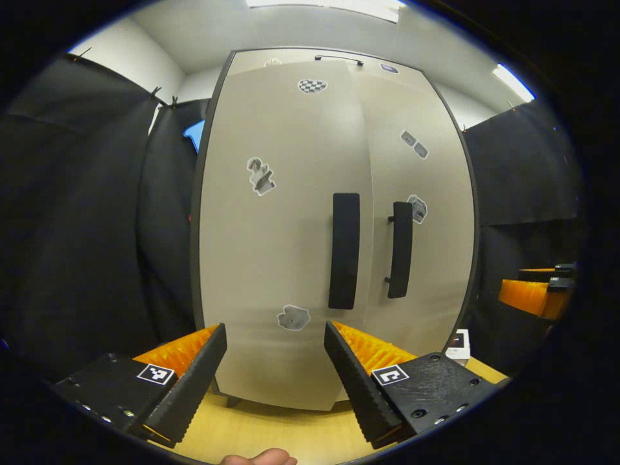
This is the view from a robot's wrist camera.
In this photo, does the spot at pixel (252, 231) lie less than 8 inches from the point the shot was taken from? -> no
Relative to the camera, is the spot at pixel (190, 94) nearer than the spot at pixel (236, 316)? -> no
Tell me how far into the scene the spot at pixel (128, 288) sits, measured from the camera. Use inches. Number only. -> 21.9
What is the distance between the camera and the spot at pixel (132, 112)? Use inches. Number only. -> 21.0
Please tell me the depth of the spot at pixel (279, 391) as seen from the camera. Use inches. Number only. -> 9.8
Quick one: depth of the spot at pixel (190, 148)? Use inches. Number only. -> 33.5
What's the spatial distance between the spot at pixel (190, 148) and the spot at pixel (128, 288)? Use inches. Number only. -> 32.3
